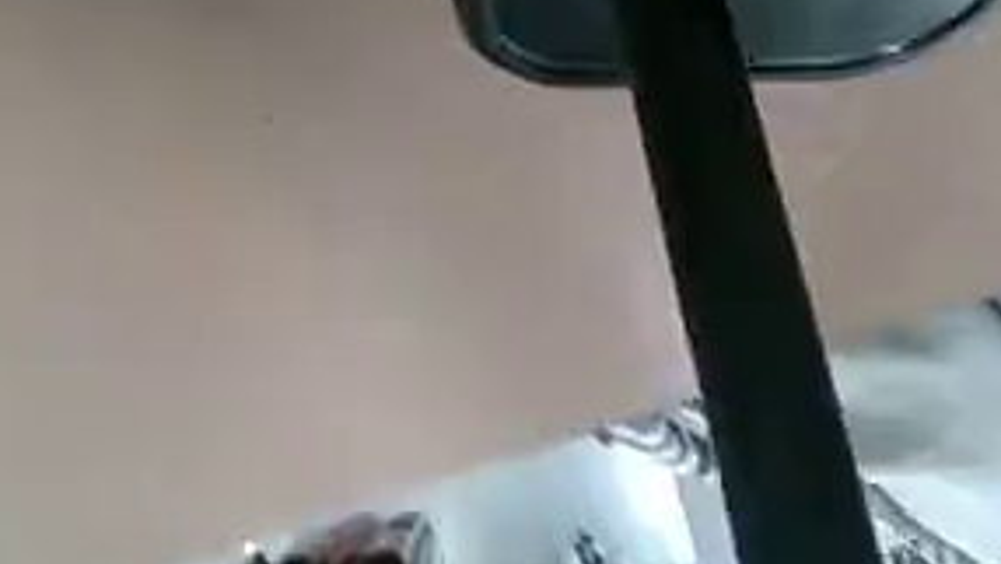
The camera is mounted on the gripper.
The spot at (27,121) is 0.0 cm above the tabletop.
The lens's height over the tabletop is 15.6 cm.
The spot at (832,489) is 12.6 cm above the tabletop.
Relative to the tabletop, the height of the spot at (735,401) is 11.1 cm.
